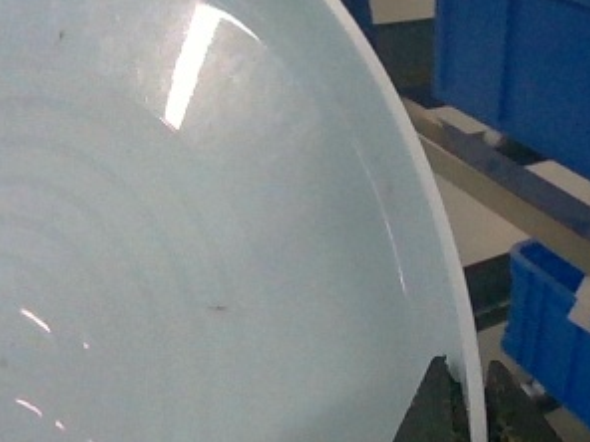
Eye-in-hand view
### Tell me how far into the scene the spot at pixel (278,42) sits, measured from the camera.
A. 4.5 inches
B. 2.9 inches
A. 4.5 inches

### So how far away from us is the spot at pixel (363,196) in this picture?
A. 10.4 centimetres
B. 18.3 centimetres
A. 10.4 centimetres

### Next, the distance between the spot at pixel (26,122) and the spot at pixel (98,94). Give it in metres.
0.016 metres

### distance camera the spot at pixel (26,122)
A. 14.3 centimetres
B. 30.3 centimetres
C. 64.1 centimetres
A. 14.3 centimetres

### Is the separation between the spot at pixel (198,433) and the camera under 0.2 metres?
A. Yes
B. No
A. Yes

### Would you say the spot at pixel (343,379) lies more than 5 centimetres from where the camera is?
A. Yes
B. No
A. Yes

